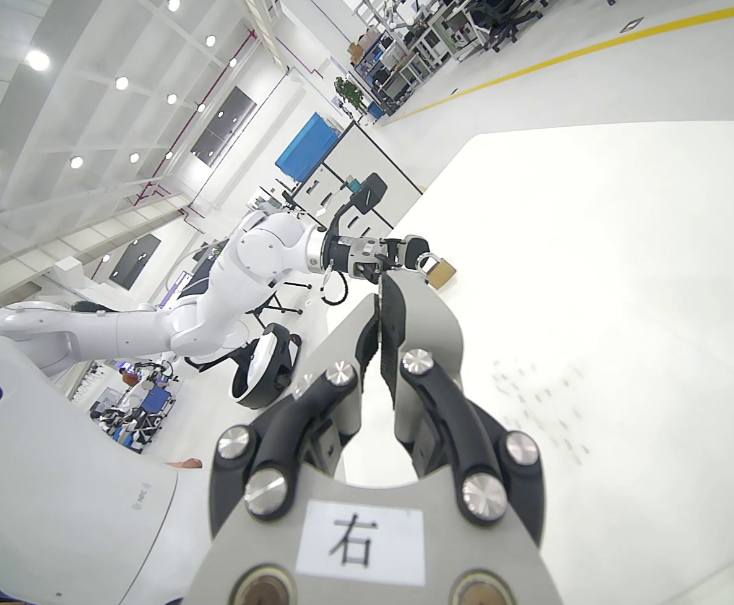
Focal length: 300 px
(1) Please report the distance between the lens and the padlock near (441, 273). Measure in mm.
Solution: Its depth is about 468 mm.
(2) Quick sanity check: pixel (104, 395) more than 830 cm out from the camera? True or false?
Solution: False
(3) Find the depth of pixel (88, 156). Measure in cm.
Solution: It's roughly 411.5 cm from the lens.
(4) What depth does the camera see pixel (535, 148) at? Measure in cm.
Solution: The depth is 48.3 cm.
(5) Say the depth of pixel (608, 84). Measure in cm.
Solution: 157.1 cm from the camera.
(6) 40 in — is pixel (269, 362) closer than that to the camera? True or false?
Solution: False
